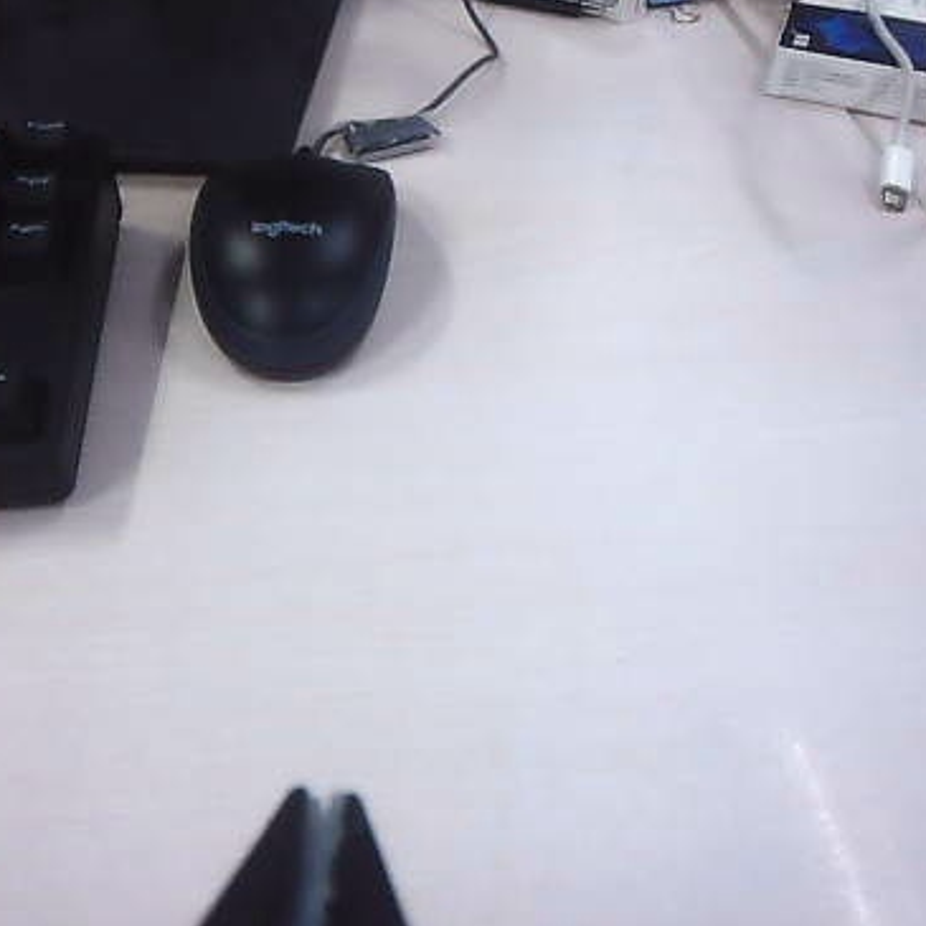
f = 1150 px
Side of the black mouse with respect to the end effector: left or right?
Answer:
Left
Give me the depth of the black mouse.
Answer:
Around 0.329 m
